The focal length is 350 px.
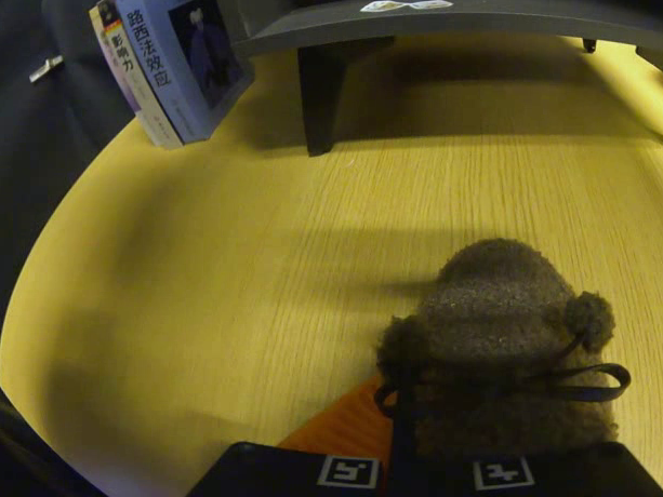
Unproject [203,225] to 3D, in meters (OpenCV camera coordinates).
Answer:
(-0.105, -0.019, 0.275)

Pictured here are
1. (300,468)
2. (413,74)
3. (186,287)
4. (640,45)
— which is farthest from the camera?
(413,74)

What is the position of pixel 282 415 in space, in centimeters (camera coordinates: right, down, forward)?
(-3.2, 9.9, 16.8)

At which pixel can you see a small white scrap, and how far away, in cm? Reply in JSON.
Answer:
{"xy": [394, 4], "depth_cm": 17.4}

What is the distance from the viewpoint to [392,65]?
14.36 inches

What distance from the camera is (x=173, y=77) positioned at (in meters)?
0.305

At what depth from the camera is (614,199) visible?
181mm

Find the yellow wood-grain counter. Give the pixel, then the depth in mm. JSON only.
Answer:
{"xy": [190, 255], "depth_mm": 258}

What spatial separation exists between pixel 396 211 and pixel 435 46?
33.1 centimetres

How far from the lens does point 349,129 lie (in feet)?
0.976

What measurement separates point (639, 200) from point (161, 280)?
356 mm

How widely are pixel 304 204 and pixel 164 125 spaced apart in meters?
0.245

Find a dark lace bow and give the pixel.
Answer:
[599,392]

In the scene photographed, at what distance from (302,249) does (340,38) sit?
15.1cm

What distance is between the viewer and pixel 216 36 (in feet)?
1.145

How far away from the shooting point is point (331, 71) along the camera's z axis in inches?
9.42

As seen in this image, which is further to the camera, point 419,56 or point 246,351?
point 419,56

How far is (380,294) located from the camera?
19.6 centimetres

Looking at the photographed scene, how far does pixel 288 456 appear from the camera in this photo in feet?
0.255

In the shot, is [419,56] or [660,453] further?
[419,56]
